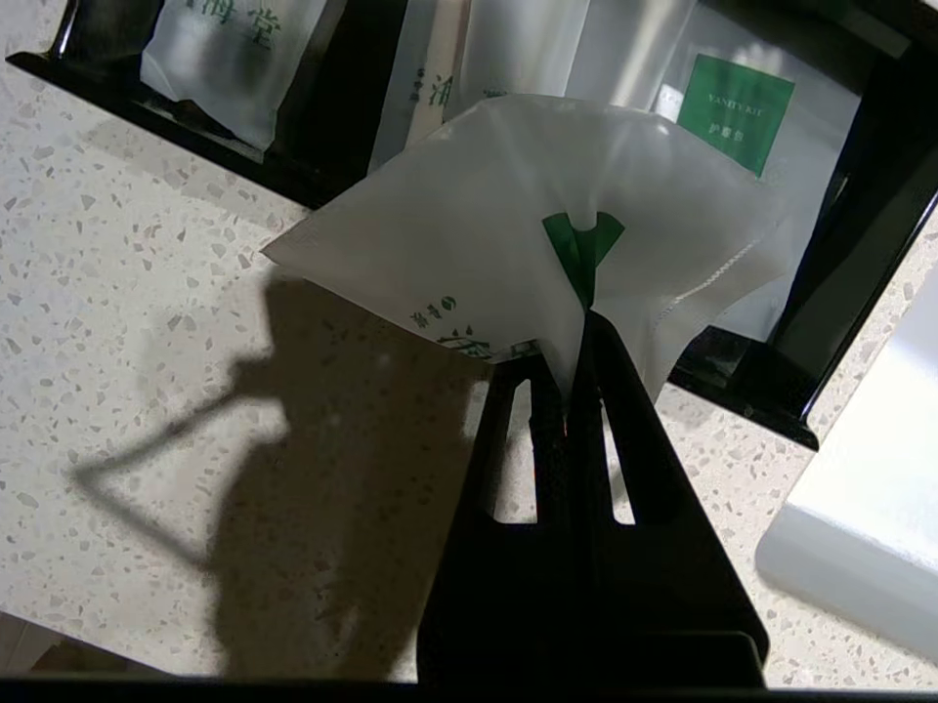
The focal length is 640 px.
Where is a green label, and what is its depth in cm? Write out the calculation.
Position in the image: (737, 96)
Edges: (685, 96), (777, 129)
Apparent size = √((777 − 685)² + (129 − 96)²) = 98 px
Physical size ≈ 2.8 cm
Distance from the camera = focal length × physical size ÷ apparent size = 640 × 2.8 ÷ 98 = 18.3 cm
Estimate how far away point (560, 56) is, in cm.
16.4
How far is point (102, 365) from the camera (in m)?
0.21
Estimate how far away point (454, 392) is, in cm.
21.7
